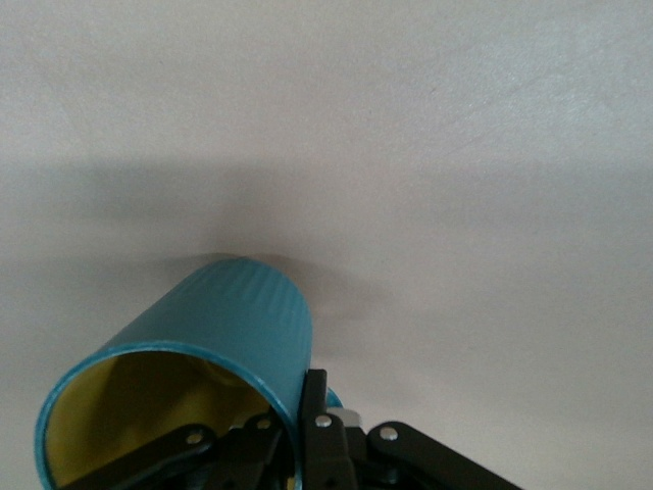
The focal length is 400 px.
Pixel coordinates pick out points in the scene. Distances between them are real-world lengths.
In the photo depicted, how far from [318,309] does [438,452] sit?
127 millimetres

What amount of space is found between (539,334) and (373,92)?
0.162m

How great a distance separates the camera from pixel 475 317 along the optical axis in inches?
8.76

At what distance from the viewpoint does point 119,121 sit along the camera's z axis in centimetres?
19.8

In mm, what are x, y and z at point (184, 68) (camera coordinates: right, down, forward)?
(-70, -86, 189)

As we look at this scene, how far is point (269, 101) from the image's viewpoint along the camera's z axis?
0.192 m

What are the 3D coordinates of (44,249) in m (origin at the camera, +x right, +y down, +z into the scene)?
(-0.159, 0.002, 0.219)

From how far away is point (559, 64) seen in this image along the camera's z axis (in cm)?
18.7

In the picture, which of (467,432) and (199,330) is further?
(467,432)

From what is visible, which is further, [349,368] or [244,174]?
[349,368]

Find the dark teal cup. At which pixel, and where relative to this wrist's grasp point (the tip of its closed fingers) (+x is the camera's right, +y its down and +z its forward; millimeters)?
[231, 317], offset (-23, -35, -29)

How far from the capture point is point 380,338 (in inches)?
8.96

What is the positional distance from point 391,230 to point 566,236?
3.68 inches

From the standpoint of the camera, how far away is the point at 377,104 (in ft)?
0.630

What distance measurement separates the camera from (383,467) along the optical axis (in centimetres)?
10.4

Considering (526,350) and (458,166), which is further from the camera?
(526,350)

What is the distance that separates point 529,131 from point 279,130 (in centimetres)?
12.4

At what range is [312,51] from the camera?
0.185 m
